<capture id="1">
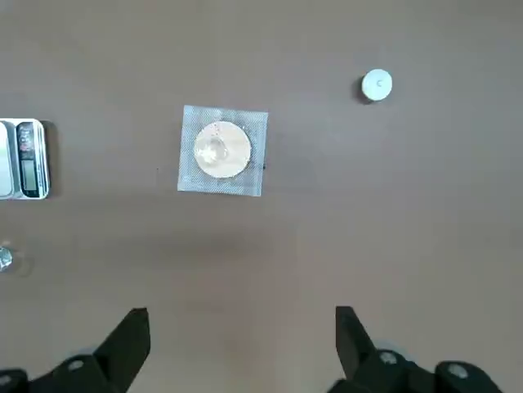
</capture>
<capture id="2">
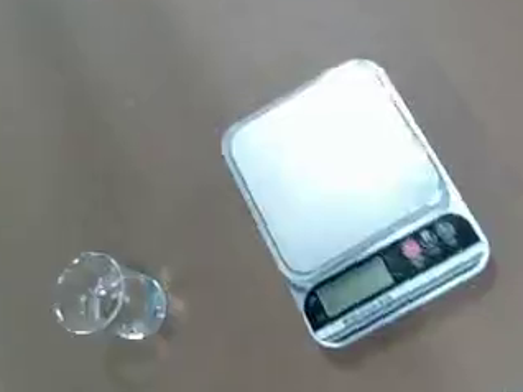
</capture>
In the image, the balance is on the right.
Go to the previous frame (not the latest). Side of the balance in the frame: left.
